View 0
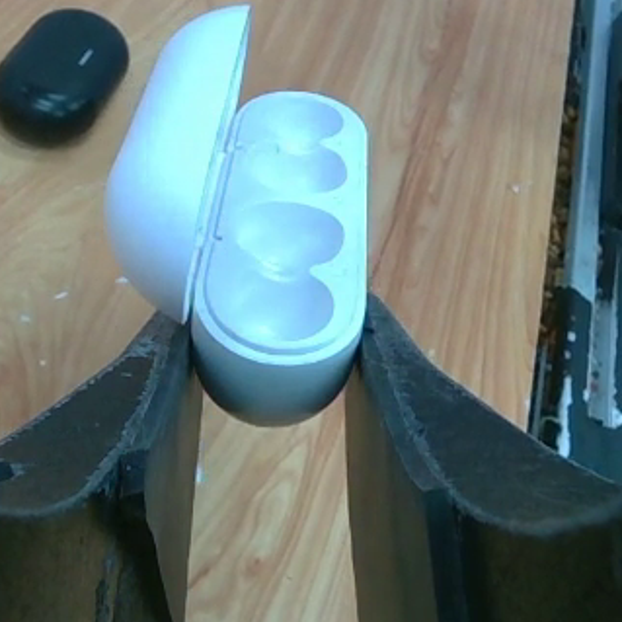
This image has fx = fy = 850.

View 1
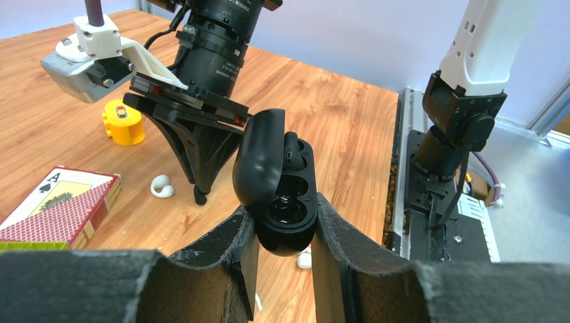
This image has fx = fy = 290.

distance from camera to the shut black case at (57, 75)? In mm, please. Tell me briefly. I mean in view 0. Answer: That's 295 millimetres.
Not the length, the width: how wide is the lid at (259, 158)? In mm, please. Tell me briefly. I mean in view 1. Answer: About 17 millimetres, judging by the image.
